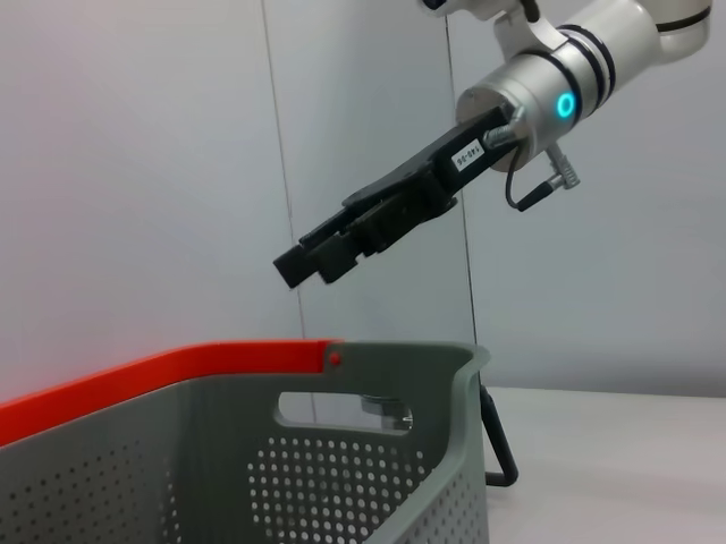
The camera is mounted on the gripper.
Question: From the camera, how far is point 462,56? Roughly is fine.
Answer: 95 cm.

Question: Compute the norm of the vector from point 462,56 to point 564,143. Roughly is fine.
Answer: 19 cm.

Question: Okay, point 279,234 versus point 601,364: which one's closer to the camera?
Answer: Point 279,234.

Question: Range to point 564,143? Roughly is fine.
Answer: 91 cm.

